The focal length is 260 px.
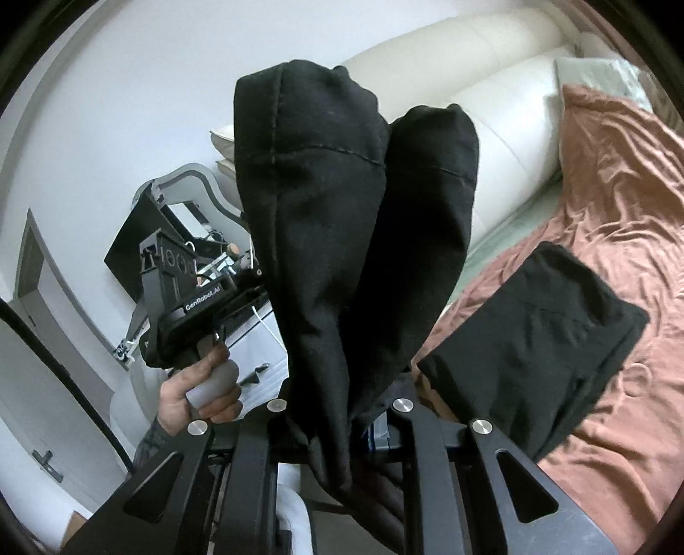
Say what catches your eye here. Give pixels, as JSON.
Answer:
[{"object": "bed", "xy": [620, 214]}, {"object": "rust-coloured bedsheet", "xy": [599, 171]}]

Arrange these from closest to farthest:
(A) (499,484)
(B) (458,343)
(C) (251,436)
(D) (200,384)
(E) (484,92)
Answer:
(A) (499,484), (C) (251,436), (D) (200,384), (B) (458,343), (E) (484,92)

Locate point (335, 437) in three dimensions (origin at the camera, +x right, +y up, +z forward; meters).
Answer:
(-0.001, -0.046, 0.074)

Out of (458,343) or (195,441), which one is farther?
(458,343)

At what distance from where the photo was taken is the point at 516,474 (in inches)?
1.99

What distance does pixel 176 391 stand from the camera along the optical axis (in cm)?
17.8

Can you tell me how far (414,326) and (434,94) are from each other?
669 millimetres

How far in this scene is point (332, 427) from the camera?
74mm

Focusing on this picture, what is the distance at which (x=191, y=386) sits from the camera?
0.578 ft

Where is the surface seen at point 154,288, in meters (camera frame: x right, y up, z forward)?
(-0.139, 0.001, 0.168)

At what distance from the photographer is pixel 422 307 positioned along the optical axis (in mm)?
75

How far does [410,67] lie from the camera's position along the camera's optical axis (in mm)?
469

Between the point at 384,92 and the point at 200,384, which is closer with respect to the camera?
the point at 200,384

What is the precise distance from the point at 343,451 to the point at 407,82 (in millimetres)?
704

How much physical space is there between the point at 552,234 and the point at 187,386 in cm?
62.3

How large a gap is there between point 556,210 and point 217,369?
647mm

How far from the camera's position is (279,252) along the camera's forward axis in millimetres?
65

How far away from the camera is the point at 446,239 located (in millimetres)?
68
